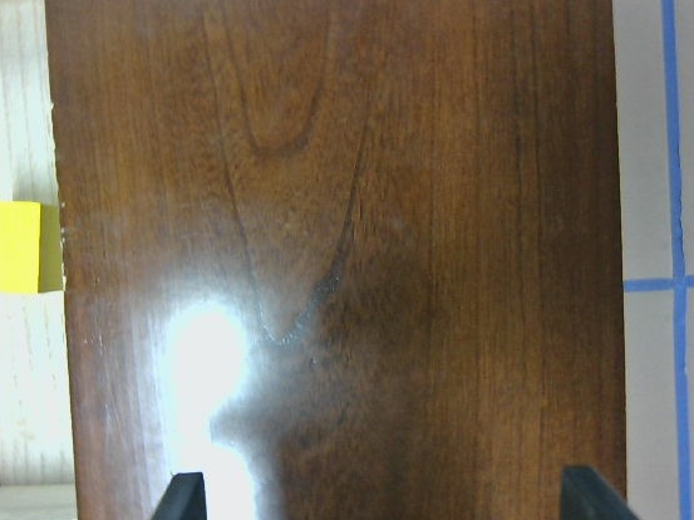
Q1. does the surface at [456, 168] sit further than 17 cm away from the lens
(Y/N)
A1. Y

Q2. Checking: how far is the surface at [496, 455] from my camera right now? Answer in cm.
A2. Close to 28.7 cm.

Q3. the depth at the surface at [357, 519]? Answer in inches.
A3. Estimated at 11.3 in.

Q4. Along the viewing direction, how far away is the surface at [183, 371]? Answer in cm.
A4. Maybe 28.7 cm.

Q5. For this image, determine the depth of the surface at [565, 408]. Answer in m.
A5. 0.286 m, roughly.

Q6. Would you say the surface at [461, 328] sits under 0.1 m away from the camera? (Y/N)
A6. N

